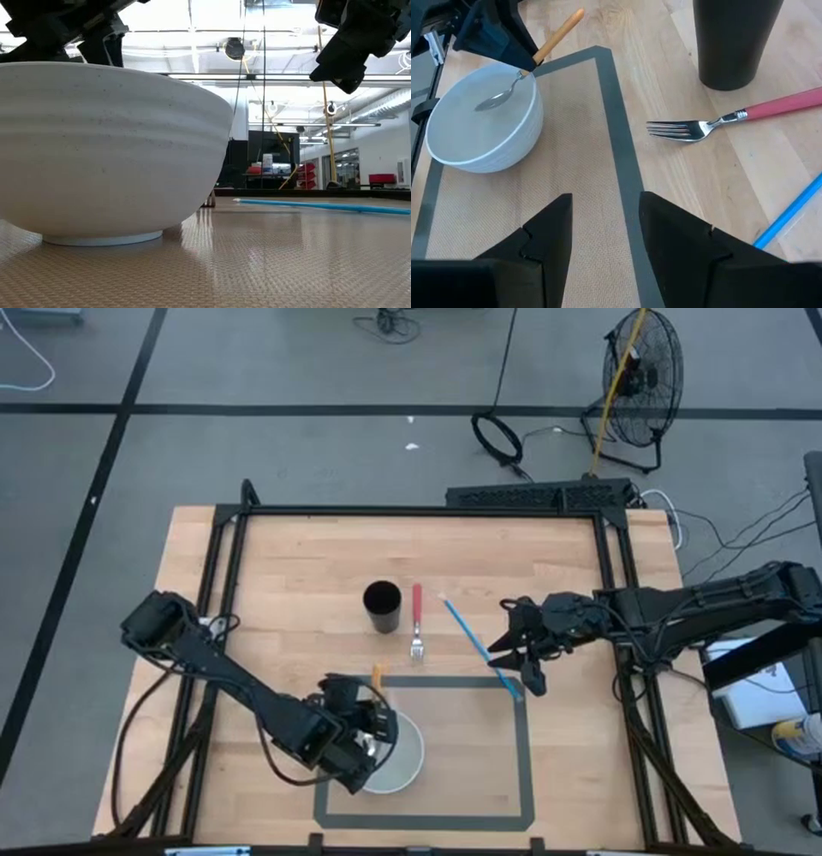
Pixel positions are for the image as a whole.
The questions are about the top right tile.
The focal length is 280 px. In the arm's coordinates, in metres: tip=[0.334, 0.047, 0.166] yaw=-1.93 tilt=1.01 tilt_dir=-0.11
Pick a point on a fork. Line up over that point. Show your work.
Fork: at (748, 114)
Spot straight below the gripper: (661, 279)
Offset right in the picture ≈ 0.111 m
Offset up in the picture ≈ 0.144 m
Picture right, in the arm's axes = (cos(yaw), sin(yaw)) = (cos(-1.93), sin(-1.93)) = (-0.352, -0.936)
Picture up, in the arm's axes = (-sin(yaw), cos(yaw)) = (0.936, -0.352)
Move = offset right · picture right + offset up · picture up = 0.111 · (-0.352, -0.936) + 0.144 · (0.936, -0.352) = (0.096, -0.155) m
Goal = tip + move = (0.334, 0.047) + (0.096, -0.155) = (0.430, -0.108) m
Length of the move = √(0.096² + (-0.155)²) = 0.182 m
Lined up before moving (within 0.02 m)? 0.182 ≥ 0.02, so no
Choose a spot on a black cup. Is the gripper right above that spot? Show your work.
Black cup: at (735, 39)
Spot straight below the gripper: (661, 279)
Offset right in the picture ≈ 0.106 m
Offset up in the picture ≈ 0.181 m
Picture right, in the arm's axes = (cos(yaw), sin(yaw)) = (cos(-1.93), sin(-1.93)) = (-0.352, -0.936)
Picture up, in the arm's axes = (-sin(yaw), cos(yaw)) = (0.936, -0.352)
Move = offset right · picture right + offset up · picture up = 0.106 · (-0.352, -0.936) + 0.181 · (0.936, -0.352) = (0.132, -0.163) m
Goal = tip + move = (0.334, 0.047) + (0.132, -0.163) = (0.466, -0.116) m
Length of the move = √(0.132² + (-0.163)²) = 0.210 m
Lined up (within 0.02 m)? 0.210 ≥ 0.02, so no
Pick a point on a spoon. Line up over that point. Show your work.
Spoon: at (553, 40)
Spot straight below the gripper: (661, 279)
Offset right in the picture ≈ -0.053 m
Offset up in the picture ≈ 0.199 m
Picture right, in the arm's axes = (cos(yaw), sin(yaw)) = (cos(-1.93), sin(-1.93)) = (-0.352, -0.936)
Picture up, in the arm's axes = (-sin(yaw), cos(yaw)) = (0.936, -0.352)
Move = offset right · picture right + offset up · picture up = -0.053 · (-0.352, -0.936) + 0.199 · (0.936, -0.352) = (0.205, -0.020) m
Goal = tip + move = (0.334, 0.047) + (0.205, -0.020) = (0.539, 0.027) m
Length of the move = √(0.205² + (-0.020)²) = 0.206 m
Lined up before moving (within 0.02 m)? 0.206 ≥ 0.02, so no
